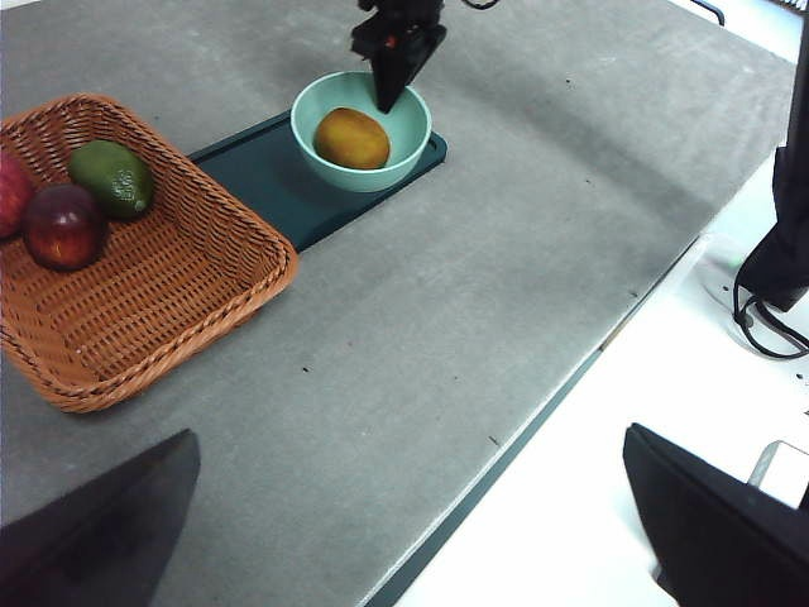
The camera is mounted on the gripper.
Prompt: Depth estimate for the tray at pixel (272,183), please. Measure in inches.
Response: Looks like 22.6 in.

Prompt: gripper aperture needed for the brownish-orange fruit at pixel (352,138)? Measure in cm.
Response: About 7.3 cm, judging by the image.

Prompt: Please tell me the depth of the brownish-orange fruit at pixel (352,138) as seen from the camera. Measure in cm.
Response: That's 54.8 cm.

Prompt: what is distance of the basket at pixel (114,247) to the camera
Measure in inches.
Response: Approximately 19.3 in.

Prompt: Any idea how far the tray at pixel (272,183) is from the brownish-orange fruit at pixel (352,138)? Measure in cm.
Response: Roughly 9.4 cm in a straight line.

